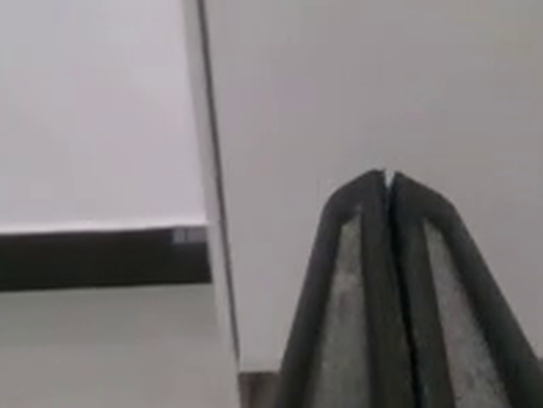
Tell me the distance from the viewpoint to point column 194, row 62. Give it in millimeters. 454 mm
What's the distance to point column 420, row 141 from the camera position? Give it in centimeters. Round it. 49 cm
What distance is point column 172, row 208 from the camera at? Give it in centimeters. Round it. 78 cm
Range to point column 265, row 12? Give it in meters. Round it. 0.44 m
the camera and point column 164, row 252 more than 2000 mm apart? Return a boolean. false
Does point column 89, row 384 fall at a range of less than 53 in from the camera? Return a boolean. true
